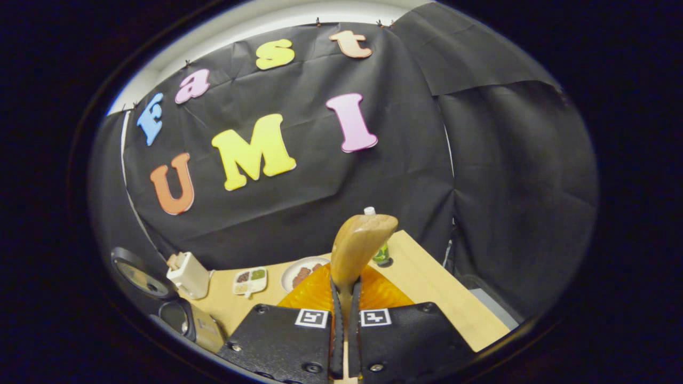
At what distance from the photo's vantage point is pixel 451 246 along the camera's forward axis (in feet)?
2.98

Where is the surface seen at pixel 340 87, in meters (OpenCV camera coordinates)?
(-0.011, -0.547, 0.618)

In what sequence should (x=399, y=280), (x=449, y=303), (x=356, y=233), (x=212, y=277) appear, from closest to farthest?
(x=356, y=233), (x=449, y=303), (x=399, y=280), (x=212, y=277)

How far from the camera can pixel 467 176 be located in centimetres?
67.1

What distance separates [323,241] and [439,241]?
2.298ft

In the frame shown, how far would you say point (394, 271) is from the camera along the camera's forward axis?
0.45 m

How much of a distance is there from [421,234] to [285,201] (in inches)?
28.44

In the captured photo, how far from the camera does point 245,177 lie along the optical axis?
645mm

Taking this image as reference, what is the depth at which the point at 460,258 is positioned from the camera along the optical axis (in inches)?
32.52

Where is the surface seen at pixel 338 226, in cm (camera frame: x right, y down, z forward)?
(-1.9, 16.3, 76.9)

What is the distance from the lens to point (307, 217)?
73.1 cm

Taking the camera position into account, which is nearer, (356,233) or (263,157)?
(356,233)

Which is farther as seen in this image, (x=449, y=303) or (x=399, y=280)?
(x=399, y=280)

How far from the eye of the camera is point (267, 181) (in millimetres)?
668

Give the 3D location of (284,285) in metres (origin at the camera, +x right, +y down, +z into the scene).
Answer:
(-0.191, 0.336, 0.465)

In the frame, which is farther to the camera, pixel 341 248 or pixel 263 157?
pixel 263 157

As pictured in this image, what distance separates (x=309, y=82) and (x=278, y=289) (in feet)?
3.09

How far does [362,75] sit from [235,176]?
781 millimetres

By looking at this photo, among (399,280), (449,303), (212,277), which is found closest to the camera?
(449,303)

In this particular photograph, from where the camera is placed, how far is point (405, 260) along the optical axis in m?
0.47

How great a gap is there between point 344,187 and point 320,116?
1.206 ft

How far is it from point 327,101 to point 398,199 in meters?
0.60

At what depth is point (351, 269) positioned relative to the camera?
9.2cm
